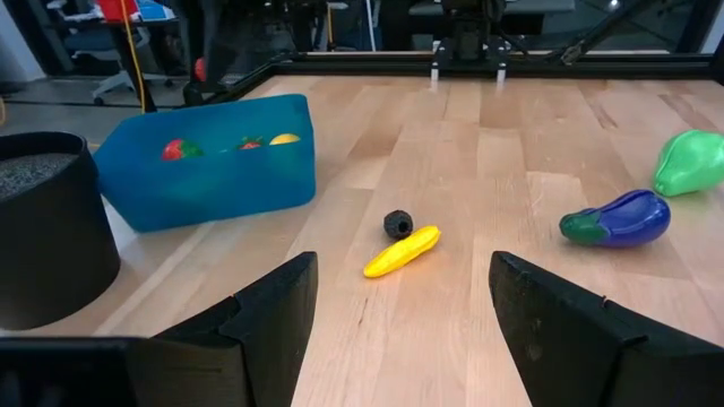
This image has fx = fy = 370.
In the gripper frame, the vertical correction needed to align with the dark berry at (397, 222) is 2.0 inches down.
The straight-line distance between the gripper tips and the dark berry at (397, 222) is 6.6 inches.
